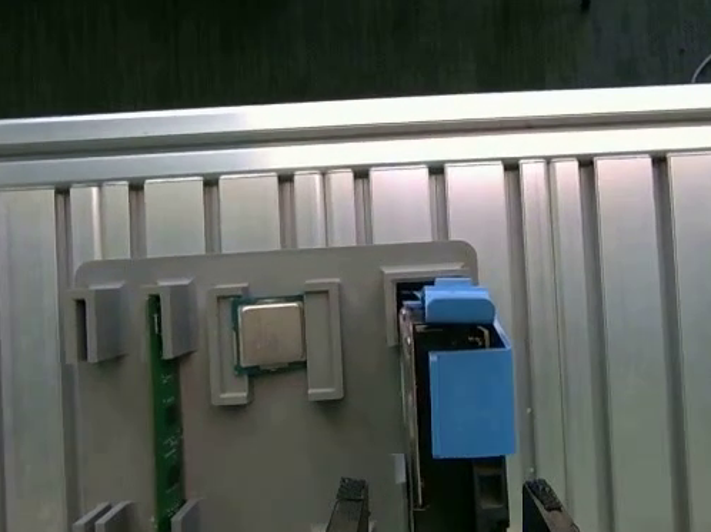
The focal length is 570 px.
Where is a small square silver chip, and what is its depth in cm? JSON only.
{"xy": [270, 327], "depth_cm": 27.4}
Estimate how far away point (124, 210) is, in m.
0.29
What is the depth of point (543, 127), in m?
0.30
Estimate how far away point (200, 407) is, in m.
0.28
